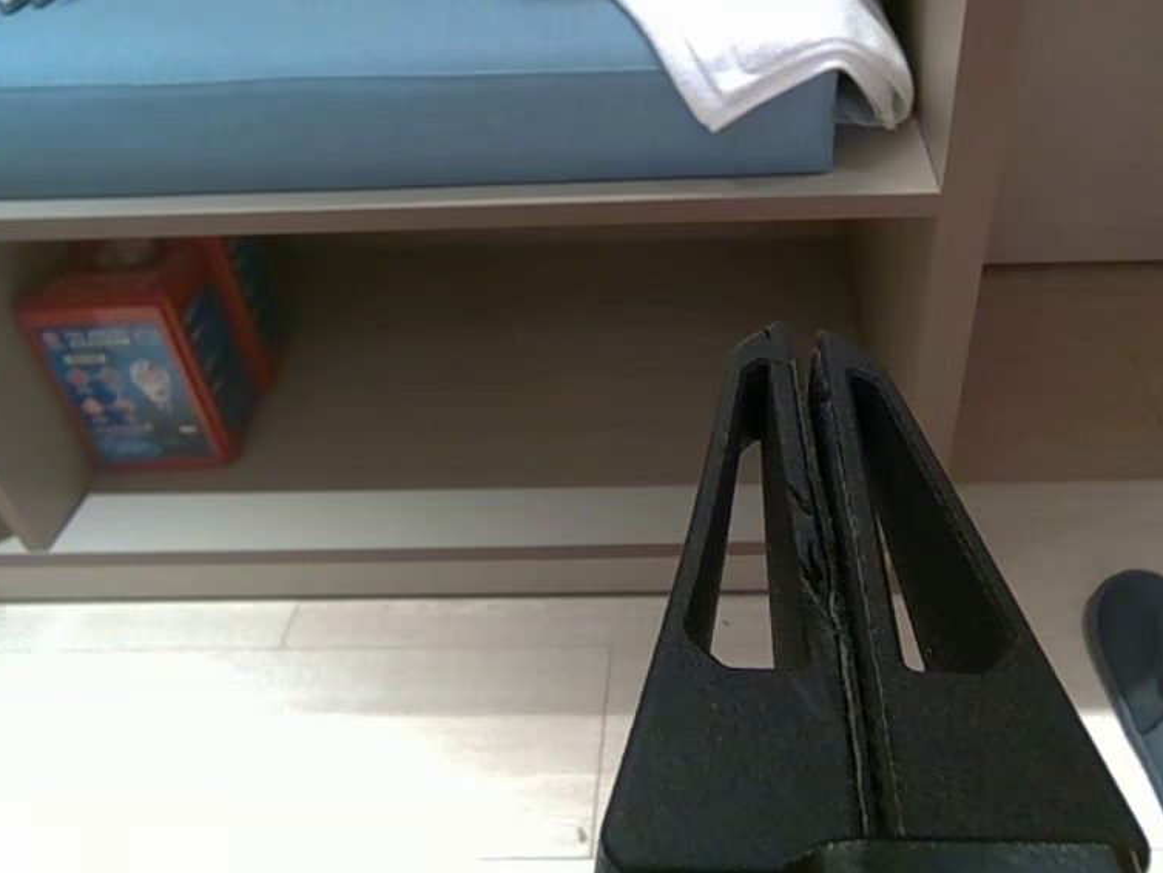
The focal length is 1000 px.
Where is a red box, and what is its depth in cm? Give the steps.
Pixel: (128, 327)
Edge pixels: (100, 261), (188, 467)
Apparent size = √((188 - 100)² + (467 - 261)²) = 224 px
Real size ≈ 20.9 cm
Distance from the camera = focal length · real size / apparent size = 1000 · 20.9 / 224 = 93.3 cm
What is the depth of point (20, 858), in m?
0.773
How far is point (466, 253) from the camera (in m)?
1.223
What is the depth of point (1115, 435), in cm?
108.1
